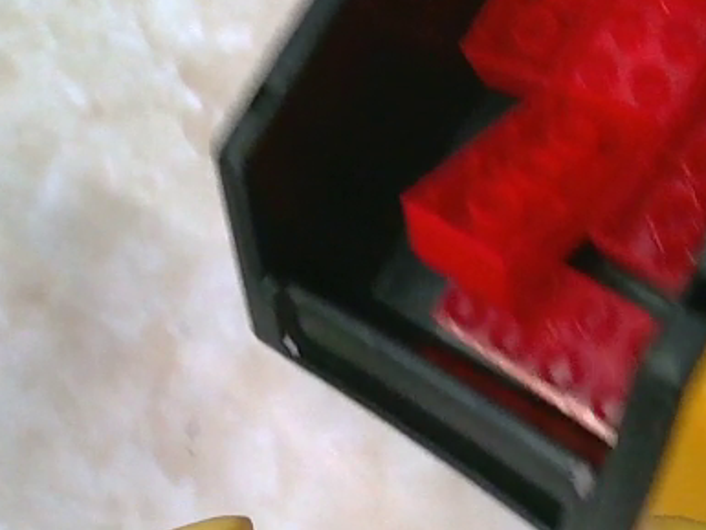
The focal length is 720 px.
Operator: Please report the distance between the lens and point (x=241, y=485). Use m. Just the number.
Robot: 0.240
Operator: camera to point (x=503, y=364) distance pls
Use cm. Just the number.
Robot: 18.5
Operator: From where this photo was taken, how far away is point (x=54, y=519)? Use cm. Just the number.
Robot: 27.5
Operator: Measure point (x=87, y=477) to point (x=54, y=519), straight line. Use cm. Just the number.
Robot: 2.0
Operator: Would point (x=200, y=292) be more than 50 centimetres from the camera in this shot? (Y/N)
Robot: N
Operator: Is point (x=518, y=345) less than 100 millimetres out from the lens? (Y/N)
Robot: N
